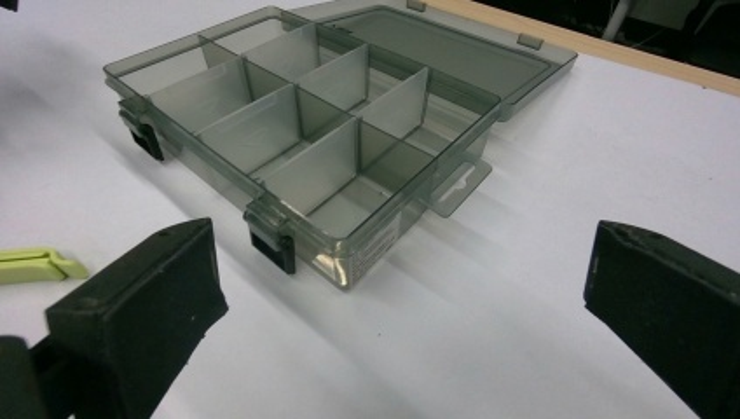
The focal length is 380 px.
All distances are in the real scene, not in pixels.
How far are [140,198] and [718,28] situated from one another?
47.66 inches

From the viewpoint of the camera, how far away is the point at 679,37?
35.82 inches

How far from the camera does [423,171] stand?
16.5cm

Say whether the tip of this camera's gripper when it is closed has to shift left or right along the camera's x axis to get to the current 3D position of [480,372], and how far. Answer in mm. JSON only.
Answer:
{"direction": "right", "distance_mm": 36}

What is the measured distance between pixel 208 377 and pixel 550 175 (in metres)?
0.207

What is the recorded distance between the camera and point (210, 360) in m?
0.153

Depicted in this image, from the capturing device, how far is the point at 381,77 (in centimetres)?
25.7

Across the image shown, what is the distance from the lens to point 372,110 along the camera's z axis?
203 mm

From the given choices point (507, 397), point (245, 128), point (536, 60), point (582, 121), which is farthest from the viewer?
point (536, 60)

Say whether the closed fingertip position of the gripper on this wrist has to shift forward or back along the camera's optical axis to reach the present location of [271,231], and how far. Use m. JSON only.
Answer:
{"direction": "forward", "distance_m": 0.046}

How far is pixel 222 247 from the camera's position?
7.49 inches

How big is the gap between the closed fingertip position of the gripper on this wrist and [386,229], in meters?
0.057

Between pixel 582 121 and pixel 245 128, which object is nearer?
pixel 245 128

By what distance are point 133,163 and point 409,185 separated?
0.176 metres

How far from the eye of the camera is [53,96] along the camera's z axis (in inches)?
10.83

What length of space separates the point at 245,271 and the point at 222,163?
0.052 metres

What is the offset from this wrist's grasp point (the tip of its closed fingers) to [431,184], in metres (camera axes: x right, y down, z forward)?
(0.019, -0.018, 0.058)

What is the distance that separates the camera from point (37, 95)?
0.277 meters

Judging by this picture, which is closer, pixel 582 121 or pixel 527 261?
pixel 527 261

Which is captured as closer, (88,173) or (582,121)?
(88,173)

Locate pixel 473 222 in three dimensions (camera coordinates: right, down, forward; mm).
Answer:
(56, 7, 202)

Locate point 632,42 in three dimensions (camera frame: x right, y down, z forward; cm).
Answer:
(107.2, -67.6, 153.1)

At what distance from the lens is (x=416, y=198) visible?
6.50 inches

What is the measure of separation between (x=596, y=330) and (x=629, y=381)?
0.021 metres

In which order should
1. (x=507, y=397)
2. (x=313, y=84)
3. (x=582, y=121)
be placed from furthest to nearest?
(x=582, y=121) → (x=313, y=84) → (x=507, y=397)

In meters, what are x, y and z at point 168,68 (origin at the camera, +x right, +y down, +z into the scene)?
(-0.132, -0.092, 0.248)

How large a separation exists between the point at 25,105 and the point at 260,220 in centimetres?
23.9
